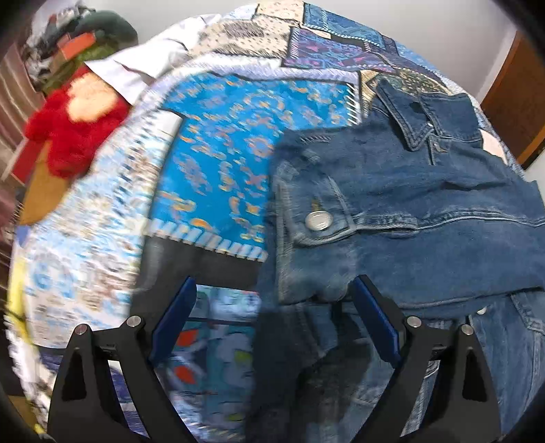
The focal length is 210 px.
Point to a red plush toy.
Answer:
(73,133)

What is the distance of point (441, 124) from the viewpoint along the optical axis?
0.675 ft

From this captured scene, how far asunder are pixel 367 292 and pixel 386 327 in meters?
0.023

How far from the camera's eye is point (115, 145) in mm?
171

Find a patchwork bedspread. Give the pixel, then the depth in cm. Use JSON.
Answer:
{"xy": [218, 164], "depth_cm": 19.3}

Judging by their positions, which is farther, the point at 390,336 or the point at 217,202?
the point at 217,202

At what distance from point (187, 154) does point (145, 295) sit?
12.6 centimetres

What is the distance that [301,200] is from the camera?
18.0 cm

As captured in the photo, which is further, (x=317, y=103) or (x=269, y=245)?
(x=317, y=103)

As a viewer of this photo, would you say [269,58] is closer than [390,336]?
No

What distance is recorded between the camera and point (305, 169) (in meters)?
0.209

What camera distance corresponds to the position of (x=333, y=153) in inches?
8.95

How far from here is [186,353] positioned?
5.19 inches

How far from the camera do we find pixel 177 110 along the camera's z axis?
19.9 centimetres

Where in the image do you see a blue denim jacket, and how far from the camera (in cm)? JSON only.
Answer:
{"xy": [404, 212], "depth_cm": 17.1}

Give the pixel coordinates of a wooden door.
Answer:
[514,112]

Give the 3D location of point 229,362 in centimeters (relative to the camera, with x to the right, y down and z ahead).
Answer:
(-3.4, 11.1, 13.7)

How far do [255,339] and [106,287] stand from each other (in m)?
0.120

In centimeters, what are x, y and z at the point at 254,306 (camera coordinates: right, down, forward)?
(-1.5, 7.2, 16.9)

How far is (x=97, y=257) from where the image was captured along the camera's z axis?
0.367 feet

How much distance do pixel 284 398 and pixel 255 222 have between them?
0.159 metres
